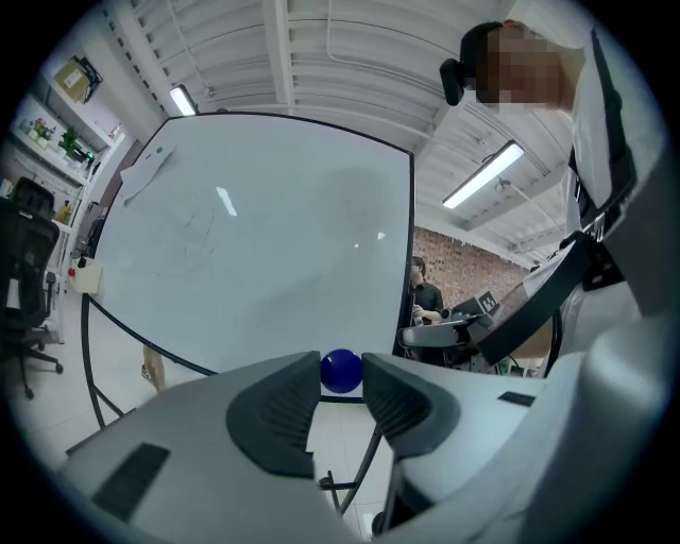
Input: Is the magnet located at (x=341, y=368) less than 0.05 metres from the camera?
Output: no
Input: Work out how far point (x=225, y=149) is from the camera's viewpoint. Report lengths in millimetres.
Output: about 437 millimetres
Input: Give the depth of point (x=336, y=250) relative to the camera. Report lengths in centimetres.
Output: about 45.8 centimetres
